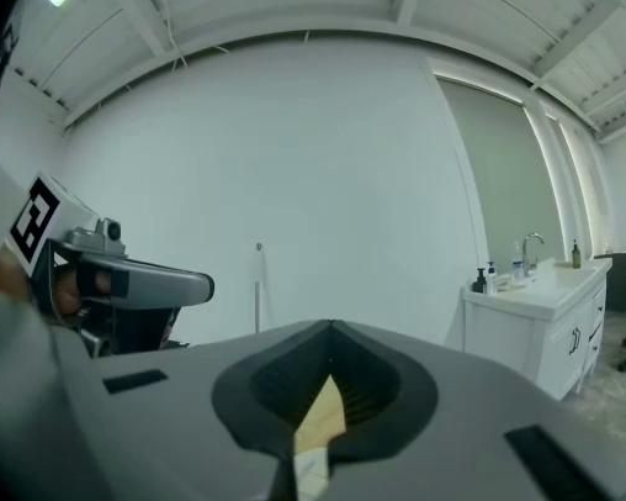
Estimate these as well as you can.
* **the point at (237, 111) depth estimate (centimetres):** 88.2
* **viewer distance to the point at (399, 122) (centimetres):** 81.0
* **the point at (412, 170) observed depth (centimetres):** 79.5
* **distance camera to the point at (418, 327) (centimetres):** 76.2
